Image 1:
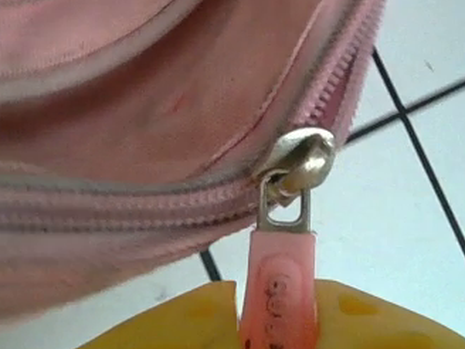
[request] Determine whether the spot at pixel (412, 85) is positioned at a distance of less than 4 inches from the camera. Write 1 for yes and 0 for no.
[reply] 0
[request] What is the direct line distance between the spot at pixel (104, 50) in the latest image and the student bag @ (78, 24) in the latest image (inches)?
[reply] 0.5 inches.
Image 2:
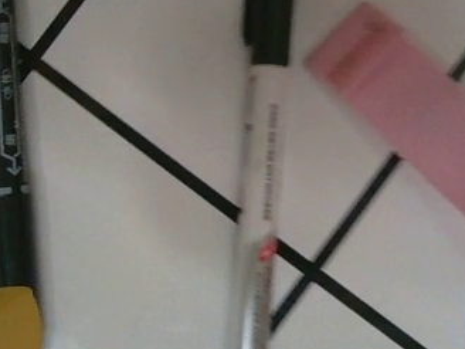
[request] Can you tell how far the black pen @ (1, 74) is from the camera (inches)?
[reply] 6.0 inches.
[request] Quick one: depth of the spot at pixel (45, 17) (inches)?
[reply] 6.2 inches.
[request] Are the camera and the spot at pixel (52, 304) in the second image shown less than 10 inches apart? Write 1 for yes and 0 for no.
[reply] 1
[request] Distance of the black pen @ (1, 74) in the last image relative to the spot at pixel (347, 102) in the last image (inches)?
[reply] 3.8 inches.
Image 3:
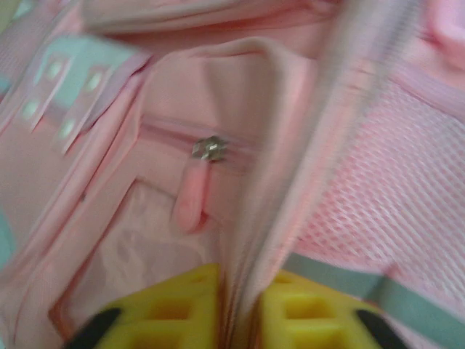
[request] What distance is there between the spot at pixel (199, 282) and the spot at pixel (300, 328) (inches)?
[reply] 1.2 inches.
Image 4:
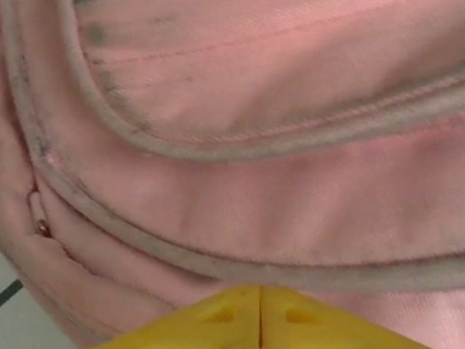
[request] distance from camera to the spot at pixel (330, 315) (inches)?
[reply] 3.2 inches.
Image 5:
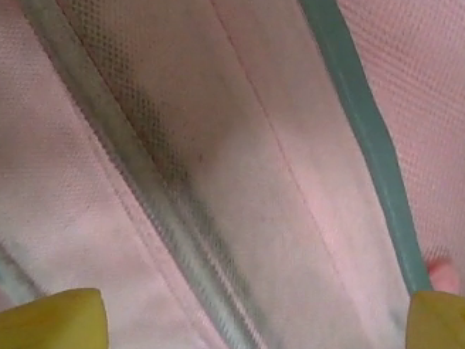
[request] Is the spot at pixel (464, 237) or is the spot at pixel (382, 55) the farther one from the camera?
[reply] The spot at pixel (464, 237).
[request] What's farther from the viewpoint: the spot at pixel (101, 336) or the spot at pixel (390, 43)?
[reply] The spot at pixel (390, 43).
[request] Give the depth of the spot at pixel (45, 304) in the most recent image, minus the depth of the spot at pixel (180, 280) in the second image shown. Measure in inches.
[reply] -2.9 inches.
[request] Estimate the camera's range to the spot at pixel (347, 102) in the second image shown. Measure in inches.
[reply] 6.1 inches.
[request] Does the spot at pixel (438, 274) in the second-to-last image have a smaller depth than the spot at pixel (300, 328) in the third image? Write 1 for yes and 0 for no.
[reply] 0
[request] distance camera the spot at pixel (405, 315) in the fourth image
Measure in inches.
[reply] 5.2 inches.
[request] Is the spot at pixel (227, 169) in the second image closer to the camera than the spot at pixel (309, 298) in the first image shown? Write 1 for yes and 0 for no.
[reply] 0
